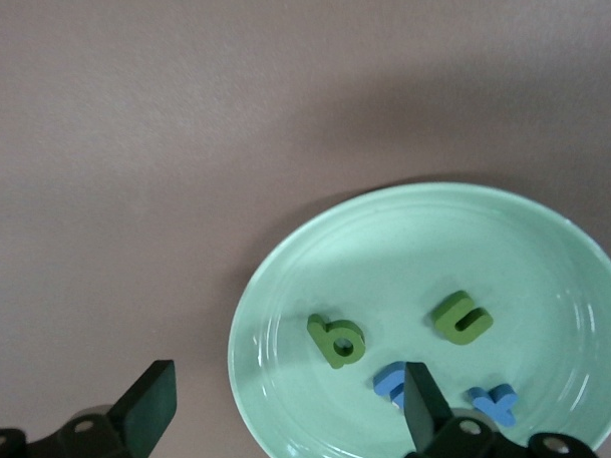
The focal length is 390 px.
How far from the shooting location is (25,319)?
0.24m

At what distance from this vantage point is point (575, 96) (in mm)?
174

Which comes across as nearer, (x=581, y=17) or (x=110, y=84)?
(x=581, y=17)

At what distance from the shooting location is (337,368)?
0.21 meters

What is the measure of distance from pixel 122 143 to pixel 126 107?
0.059ft

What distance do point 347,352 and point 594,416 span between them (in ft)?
0.43

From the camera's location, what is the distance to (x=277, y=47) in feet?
0.59

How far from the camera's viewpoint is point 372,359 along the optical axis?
21.9 centimetres

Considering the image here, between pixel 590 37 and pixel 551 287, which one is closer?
pixel 590 37

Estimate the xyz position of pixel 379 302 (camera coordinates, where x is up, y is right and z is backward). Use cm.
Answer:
(-3.9, 4.0, -20.8)

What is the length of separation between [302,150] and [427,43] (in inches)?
2.92

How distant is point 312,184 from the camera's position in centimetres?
19.7

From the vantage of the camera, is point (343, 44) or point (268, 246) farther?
point (268, 246)

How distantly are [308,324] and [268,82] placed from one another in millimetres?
124

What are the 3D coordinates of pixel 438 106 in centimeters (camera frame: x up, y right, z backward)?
(5.7, 6.2, -18.0)

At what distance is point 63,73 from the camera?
191 millimetres

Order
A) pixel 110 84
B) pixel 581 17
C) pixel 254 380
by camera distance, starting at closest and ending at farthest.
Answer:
pixel 581 17 → pixel 110 84 → pixel 254 380

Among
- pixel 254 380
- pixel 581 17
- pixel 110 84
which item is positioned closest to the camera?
pixel 581 17

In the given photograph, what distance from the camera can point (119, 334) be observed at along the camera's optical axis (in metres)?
0.23

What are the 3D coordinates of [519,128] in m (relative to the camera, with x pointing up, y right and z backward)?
(0.047, 0.100, -0.180)

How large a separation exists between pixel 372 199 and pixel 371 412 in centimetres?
13.8

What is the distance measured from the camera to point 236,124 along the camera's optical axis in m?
0.19

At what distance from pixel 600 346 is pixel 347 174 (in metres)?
0.15
